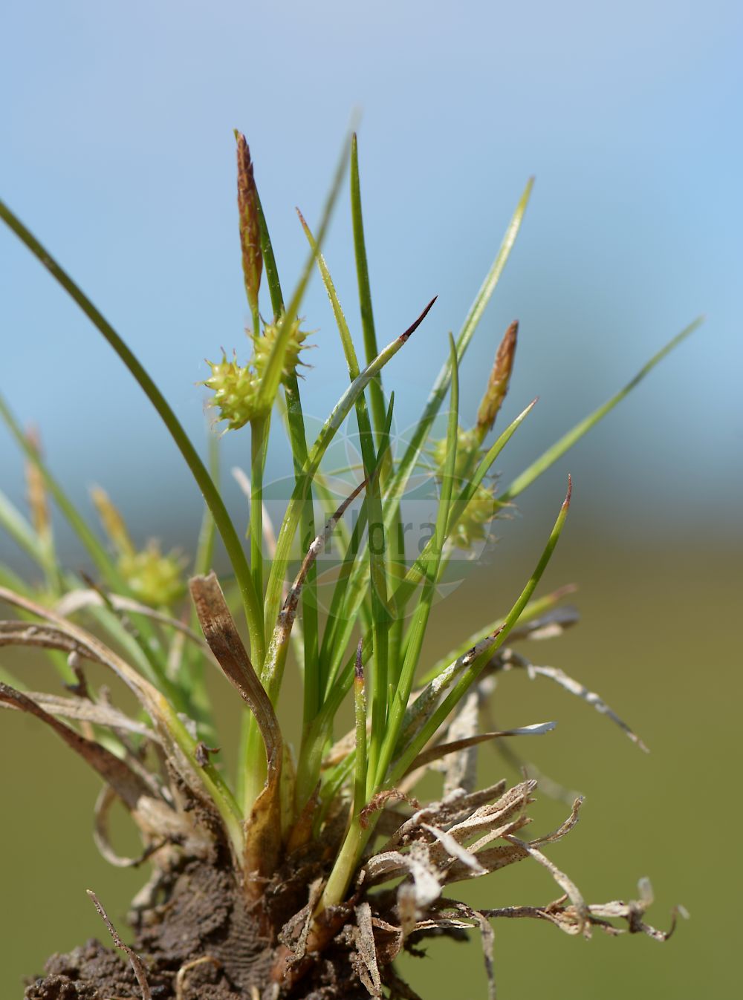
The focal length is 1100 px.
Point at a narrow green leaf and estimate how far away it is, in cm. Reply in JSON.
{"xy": [428, 590], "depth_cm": 9.9}
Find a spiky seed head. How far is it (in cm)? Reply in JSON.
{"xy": [250, 221], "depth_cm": 9.1}
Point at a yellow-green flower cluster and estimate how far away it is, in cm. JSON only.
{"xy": [481, 495], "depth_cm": 10.7}
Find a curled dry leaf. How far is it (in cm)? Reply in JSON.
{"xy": [267, 726], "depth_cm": 9.7}
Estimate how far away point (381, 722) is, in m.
0.102
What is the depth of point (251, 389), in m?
0.092
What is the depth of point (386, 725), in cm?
10.2
